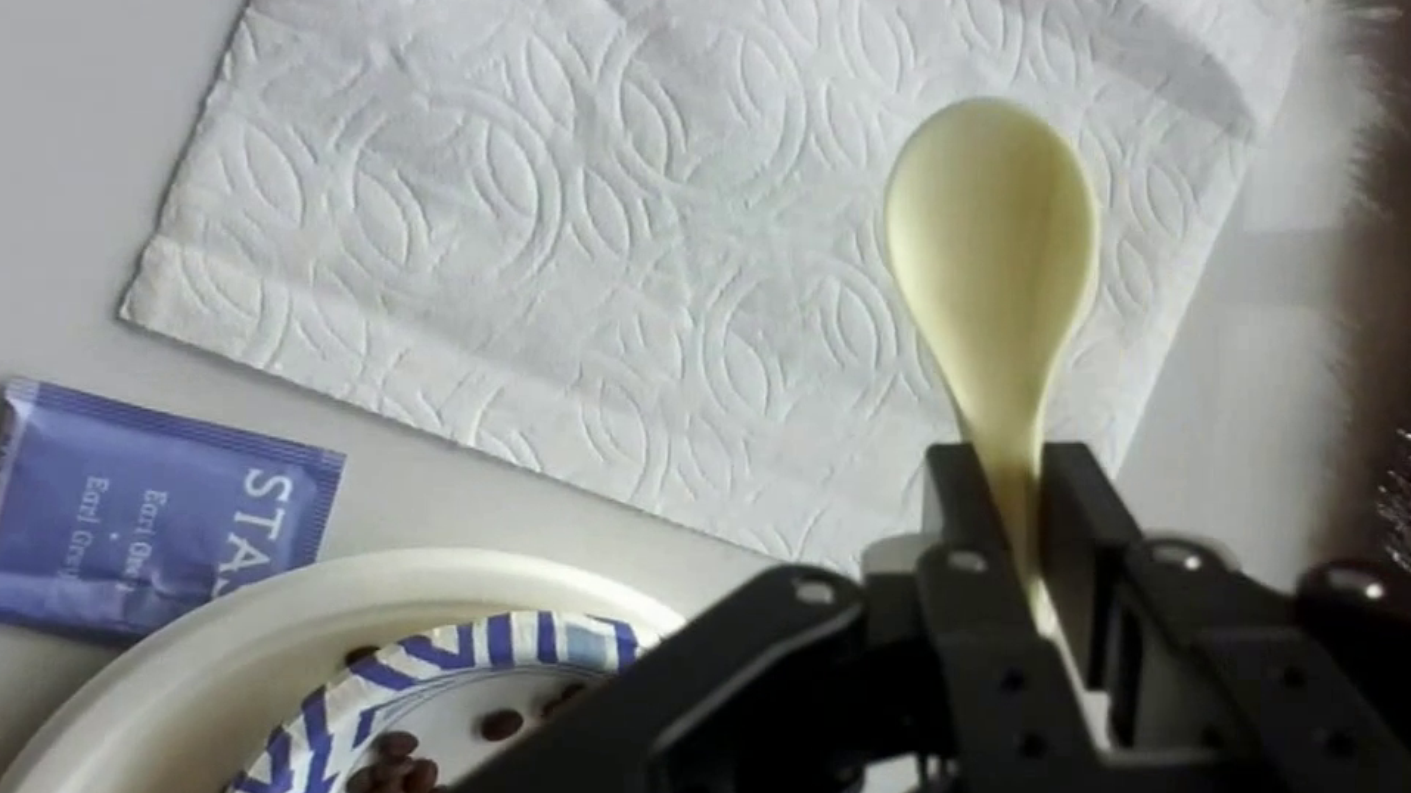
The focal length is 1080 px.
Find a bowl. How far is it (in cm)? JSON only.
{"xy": [513, 662], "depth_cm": 27.8}
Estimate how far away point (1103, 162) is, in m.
0.339
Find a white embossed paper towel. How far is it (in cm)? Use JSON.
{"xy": [593, 62], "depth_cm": 29.0}
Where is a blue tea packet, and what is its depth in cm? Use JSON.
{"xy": [154, 507], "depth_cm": 27.2}
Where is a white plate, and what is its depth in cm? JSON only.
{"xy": [114, 780], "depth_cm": 27.0}
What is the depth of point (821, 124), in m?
0.310
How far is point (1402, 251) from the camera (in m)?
0.378
